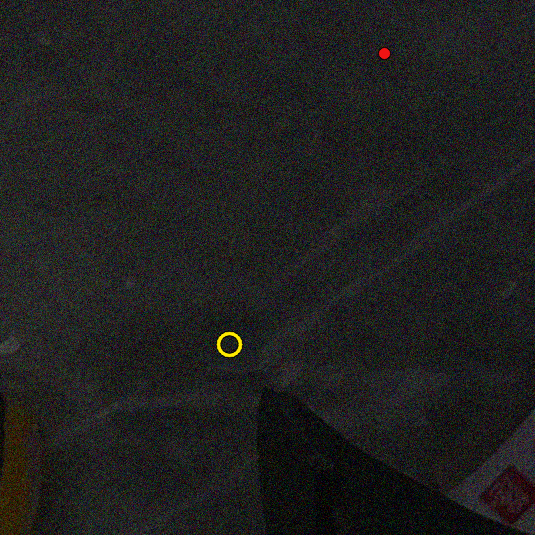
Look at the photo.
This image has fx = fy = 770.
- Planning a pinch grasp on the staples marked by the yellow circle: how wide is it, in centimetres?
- 1.4 cm.
